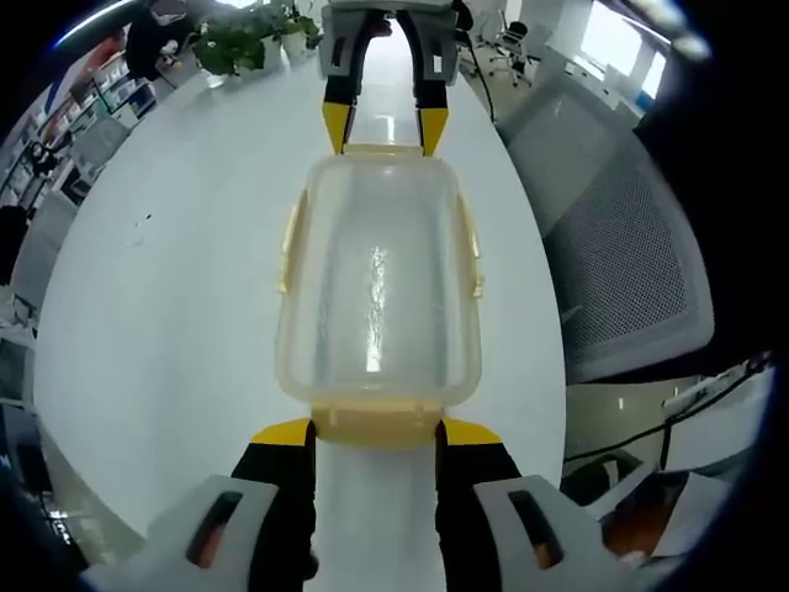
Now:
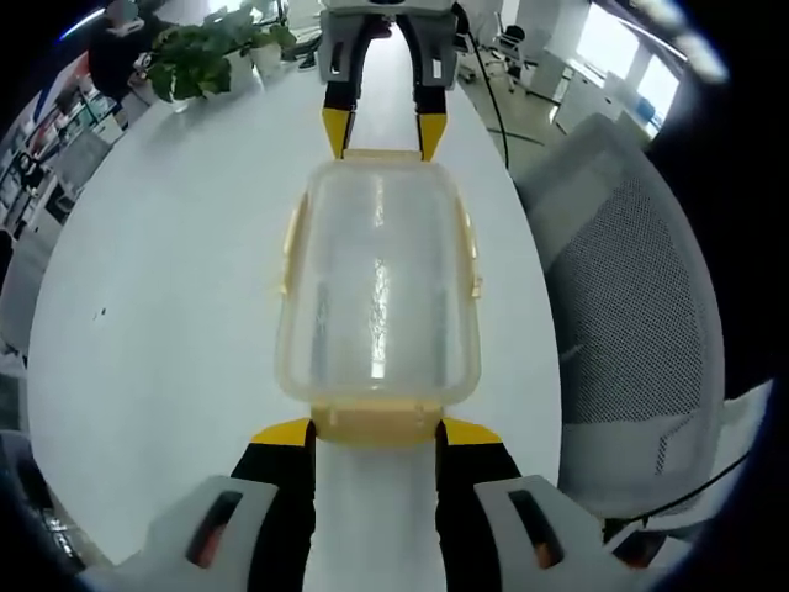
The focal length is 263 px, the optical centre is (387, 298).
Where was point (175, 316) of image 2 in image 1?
[226, 202]
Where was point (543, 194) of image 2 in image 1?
[516, 132]
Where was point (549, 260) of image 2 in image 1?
[525, 176]
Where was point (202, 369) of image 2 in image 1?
[247, 230]
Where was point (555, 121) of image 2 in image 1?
[556, 113]
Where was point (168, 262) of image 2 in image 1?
[220, 173]
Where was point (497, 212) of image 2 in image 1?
[479, 141]
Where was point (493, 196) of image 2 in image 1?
[477, 132]
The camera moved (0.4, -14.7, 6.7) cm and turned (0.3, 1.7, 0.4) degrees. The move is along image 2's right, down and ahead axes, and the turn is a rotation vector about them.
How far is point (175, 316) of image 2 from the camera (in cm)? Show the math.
Match in image 1: (226, 202)
Lens distortion: too large to triangulate
Estimated depth: about 21.7 cm
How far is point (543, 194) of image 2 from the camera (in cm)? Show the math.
Match in image 1: (516, 132)
Lens distortion: too large to triangulate
Estimated depth: about 28.3 cm
